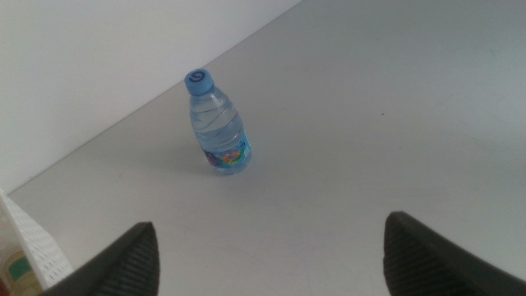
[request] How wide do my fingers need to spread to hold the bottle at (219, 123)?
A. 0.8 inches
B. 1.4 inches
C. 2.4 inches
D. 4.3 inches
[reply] C
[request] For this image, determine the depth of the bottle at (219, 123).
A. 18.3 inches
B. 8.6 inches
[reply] A
